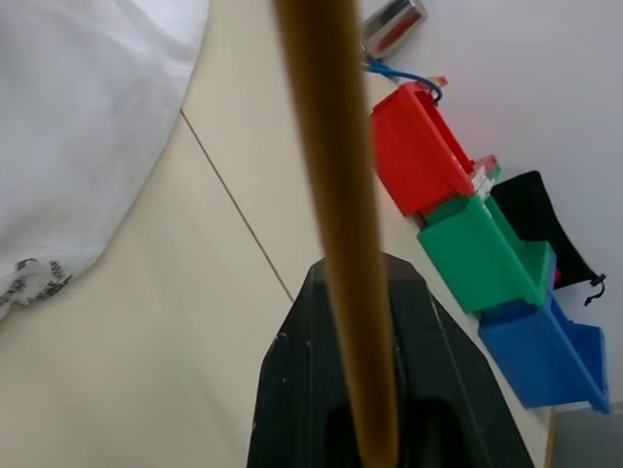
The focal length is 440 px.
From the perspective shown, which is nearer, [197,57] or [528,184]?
[197,57]

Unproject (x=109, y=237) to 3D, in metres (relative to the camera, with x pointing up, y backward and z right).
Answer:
(-0.002, -0.208, -0.097)

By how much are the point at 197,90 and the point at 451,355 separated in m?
0.294

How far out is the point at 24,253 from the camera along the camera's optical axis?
0.528 feet

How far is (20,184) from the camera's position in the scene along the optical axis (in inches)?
6.43

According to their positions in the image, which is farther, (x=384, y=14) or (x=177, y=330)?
(x=384, y=14)

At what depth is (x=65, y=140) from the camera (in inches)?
7.46

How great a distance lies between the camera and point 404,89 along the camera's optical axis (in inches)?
16.20

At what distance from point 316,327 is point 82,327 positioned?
159mm

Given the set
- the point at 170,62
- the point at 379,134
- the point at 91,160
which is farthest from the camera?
the point at 379,134

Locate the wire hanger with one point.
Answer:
(332,162)

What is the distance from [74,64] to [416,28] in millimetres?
498

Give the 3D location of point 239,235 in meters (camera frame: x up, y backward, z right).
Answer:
(-0.001, -0.284, -0.047)

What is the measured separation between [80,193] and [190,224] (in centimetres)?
7.5

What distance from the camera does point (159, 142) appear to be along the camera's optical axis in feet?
0.843

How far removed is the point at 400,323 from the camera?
6.7 cm

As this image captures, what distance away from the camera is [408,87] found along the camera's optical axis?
1.364 ft

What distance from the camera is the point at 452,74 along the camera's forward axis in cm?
58.7
